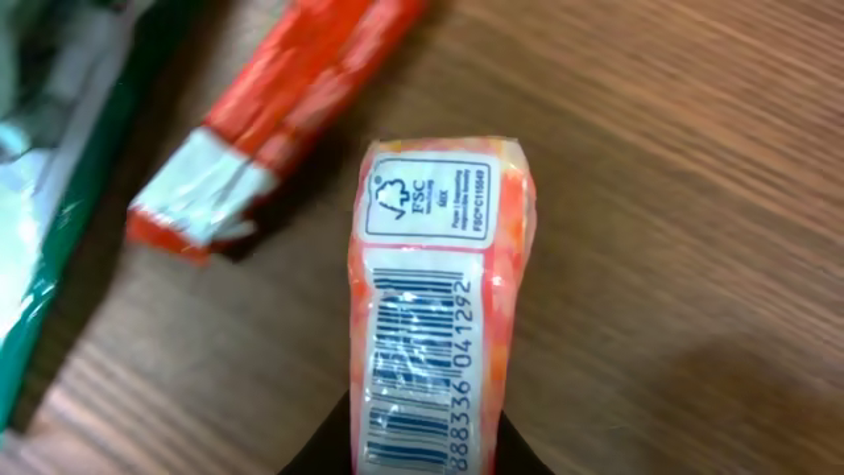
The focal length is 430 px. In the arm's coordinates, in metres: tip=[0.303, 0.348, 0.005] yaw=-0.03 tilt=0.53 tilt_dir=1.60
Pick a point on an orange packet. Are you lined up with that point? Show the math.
Orange packet: pixel (442, 304)
Going straight down, the gripper lands at: (416, 393)
Gap right in the picture ~ 0.004 m
Gap up in the picture ~ 0.021 m
Picture right, in the arm's axes = (cos(yaw), sin(yaw)) = (cos(-0.03), sin(-0.03)) = (1.000, -0.030)
Picture up, in the arm's axes = (-sin(yaw), cos(yaw)) = (0.030, 1.000)
Move = gap right * picture right + gap up * picture up = 0.004 * (1.000, -0.030) + 0.021 * (0.030, 1.000) = (0.005, 0.021) m
Goal = tip + move = (0.303, 0.348) + (0.005, 0.021) = (0.308, 0.369) m
Length of the move = sqrt(0.005**2 + 0.021**2) = 0.022 m
Lined up (within 0.02 m)? 0.022 >= 0.02, so no
